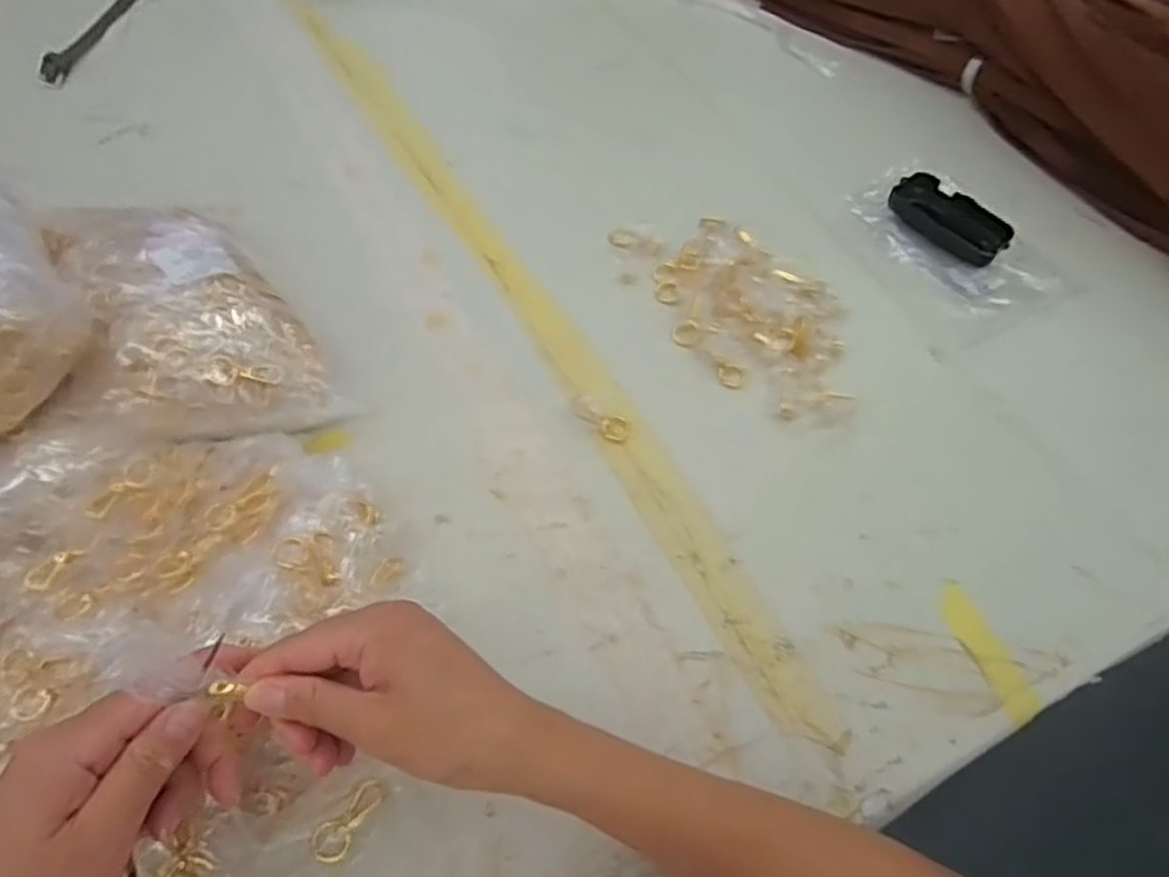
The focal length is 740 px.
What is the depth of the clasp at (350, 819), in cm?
43.1
